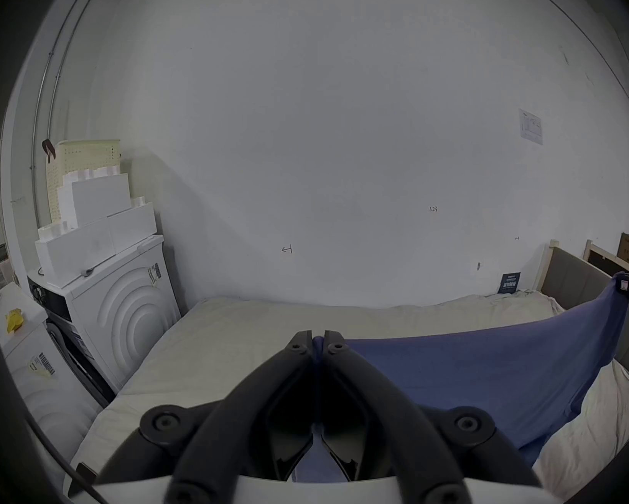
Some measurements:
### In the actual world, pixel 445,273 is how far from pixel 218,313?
1094 mm

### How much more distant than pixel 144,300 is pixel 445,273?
229 mm

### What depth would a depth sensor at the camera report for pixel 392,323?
868 mm

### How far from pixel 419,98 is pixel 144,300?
1437 mm

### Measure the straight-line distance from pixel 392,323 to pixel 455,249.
473 mm

